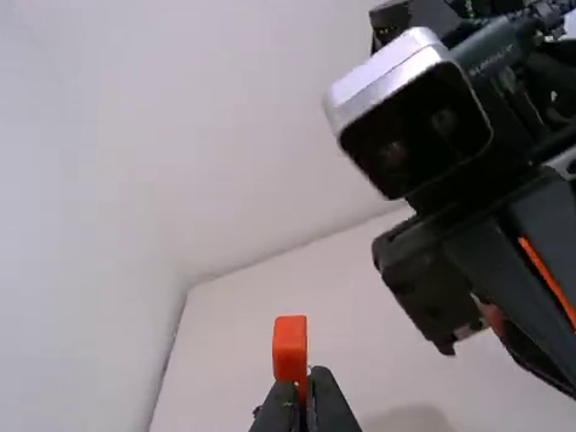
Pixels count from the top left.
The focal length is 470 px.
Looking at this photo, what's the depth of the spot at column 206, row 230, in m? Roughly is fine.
Roughly 1.00 meters from the viewpoint.

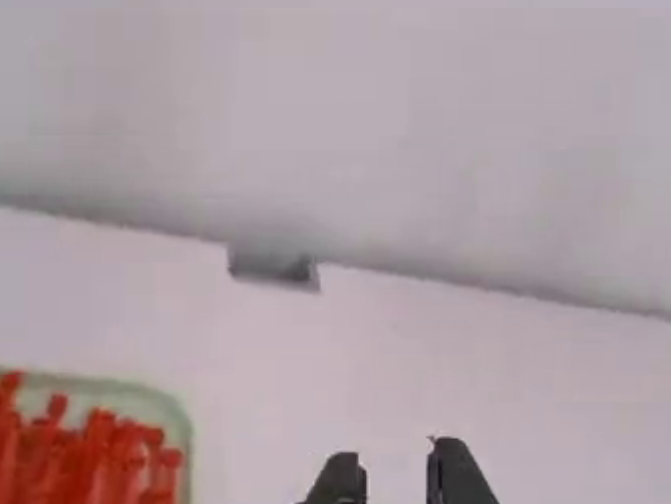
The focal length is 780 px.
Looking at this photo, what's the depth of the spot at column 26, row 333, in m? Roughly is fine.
Roughly 0.44 meters from the viewpoint.

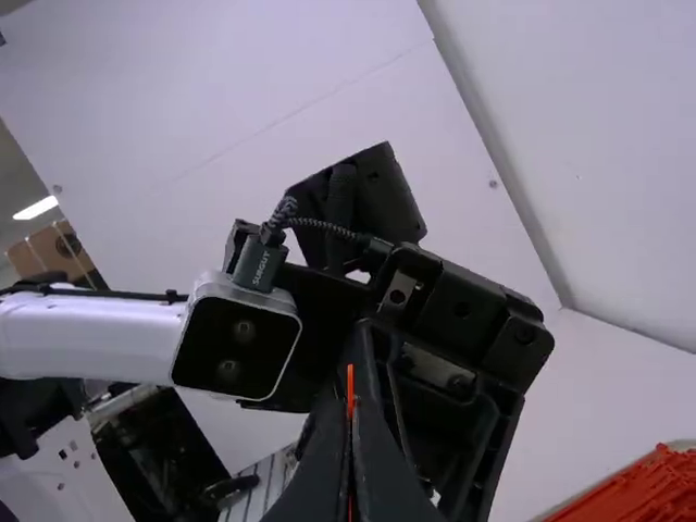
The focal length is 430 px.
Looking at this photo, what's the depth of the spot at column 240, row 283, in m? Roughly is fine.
Roughly 0.16 meters from the viewpoint.

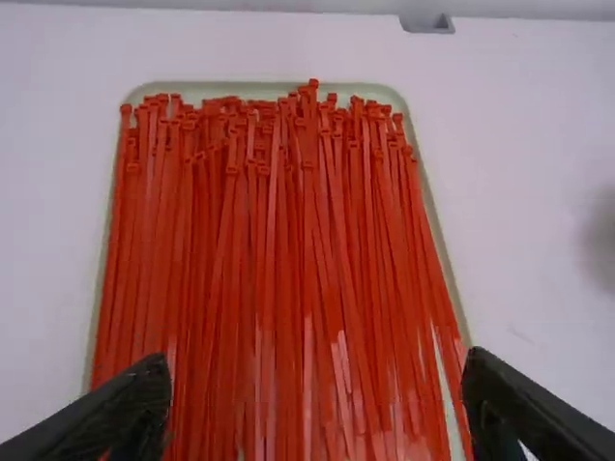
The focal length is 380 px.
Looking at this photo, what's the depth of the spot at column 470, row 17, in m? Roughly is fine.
Roughly 0.46 meters from the viewpoint.

